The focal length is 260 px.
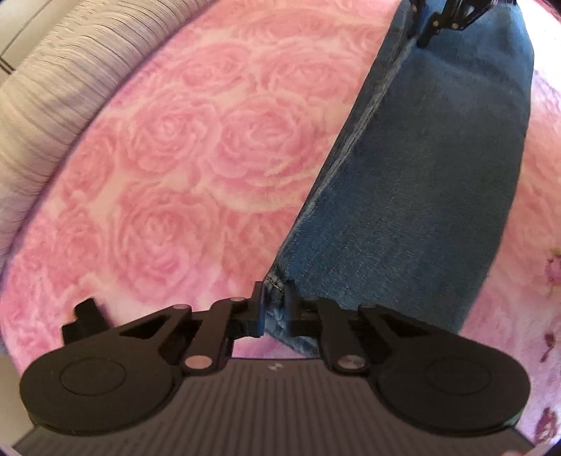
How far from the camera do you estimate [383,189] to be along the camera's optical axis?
0.199 m

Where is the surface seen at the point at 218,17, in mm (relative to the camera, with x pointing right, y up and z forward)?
(-111, 387, 353)

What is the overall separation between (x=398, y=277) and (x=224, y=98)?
0.871 feet

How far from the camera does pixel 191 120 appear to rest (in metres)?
0.279

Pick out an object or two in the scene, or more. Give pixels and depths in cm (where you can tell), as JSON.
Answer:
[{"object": "grey ribbed cushion", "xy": [46, 81]}, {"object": "jeans", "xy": [420, 182], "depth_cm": 19.5}, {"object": "pink rose blanket", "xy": [196, 147], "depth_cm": 26.5}]

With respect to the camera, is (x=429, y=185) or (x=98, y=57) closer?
(x=429, y=185)

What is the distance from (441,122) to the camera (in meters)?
0.207

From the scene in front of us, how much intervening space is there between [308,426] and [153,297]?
0.220m

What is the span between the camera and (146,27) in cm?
30.3

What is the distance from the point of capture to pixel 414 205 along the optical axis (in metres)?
0.191

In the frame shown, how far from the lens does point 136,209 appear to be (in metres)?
0.257

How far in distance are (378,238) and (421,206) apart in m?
0.047

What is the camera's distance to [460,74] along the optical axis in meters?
0.220

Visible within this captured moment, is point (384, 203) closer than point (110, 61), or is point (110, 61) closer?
point (384, 203)

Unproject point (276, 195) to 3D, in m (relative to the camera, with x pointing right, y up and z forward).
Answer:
(-0.002, 0.029, 0.229)

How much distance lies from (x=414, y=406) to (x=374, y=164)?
0.196 m

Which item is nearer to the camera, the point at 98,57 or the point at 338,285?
the point at 338,285

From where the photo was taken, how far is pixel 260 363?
0.208 ft
